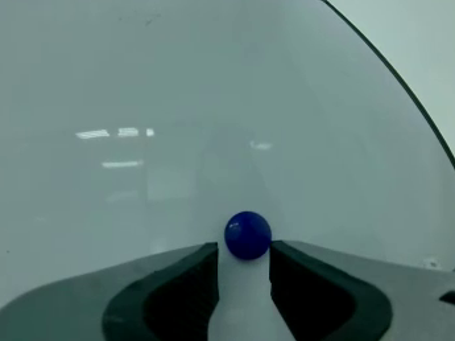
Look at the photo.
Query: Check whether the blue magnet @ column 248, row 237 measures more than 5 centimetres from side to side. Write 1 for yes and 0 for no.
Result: 0
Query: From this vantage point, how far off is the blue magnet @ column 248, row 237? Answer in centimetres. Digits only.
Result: 11.2
